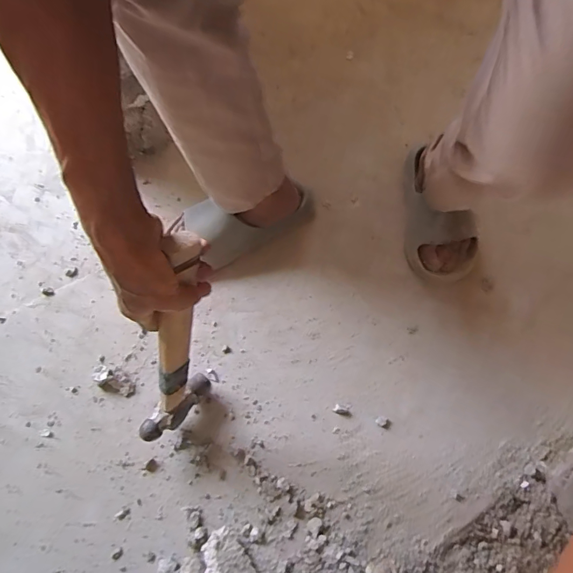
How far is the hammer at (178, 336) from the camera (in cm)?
48.2
